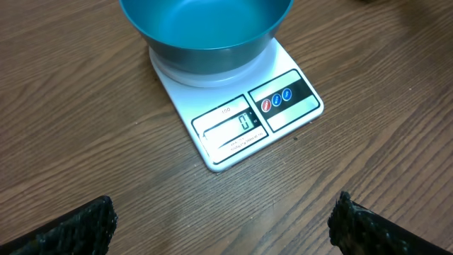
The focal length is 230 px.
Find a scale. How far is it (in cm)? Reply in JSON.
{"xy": [243, 105], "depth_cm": 26.1}
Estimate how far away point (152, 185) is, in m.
0.247
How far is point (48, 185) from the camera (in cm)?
24.6
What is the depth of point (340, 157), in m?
0.260
